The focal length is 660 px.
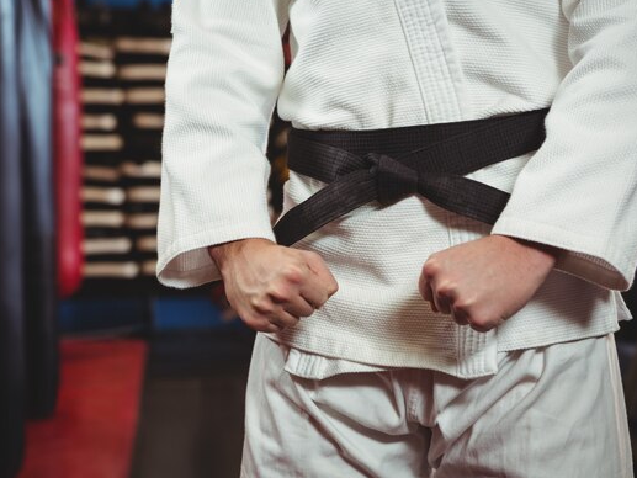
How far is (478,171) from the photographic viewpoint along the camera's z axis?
0.67 m

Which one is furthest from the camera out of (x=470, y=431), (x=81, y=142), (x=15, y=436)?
(x=81, y=142)

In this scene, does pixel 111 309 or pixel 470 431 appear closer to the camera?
pixel 470 431

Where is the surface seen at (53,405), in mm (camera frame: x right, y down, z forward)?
(-1014, 639, 2512)

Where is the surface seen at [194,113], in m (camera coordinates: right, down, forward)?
(-0.13, -0.13, 0.71)

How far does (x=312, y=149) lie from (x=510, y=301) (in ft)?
0.91

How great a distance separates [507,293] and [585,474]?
0.75ft

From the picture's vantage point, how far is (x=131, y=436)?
2.41 metres

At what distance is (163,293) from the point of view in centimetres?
382

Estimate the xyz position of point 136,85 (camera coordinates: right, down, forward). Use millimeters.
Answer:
(-1002, -843, 3612)

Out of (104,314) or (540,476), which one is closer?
(540,476)

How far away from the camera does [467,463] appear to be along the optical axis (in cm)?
69

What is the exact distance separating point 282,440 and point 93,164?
126 inches

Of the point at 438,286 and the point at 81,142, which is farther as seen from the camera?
the point at 81,142

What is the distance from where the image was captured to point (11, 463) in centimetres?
182

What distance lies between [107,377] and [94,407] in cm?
39

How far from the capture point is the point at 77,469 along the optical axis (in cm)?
205

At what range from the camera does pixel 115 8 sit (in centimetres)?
368

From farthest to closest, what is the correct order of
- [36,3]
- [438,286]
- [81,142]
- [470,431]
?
1. [81,142]
2. [36,3]
3. [470,431]
4. [438,286]

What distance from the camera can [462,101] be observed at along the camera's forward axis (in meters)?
0.67

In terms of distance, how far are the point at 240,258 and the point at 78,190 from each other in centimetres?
257

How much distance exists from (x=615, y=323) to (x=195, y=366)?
2947mm

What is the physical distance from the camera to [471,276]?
566mm
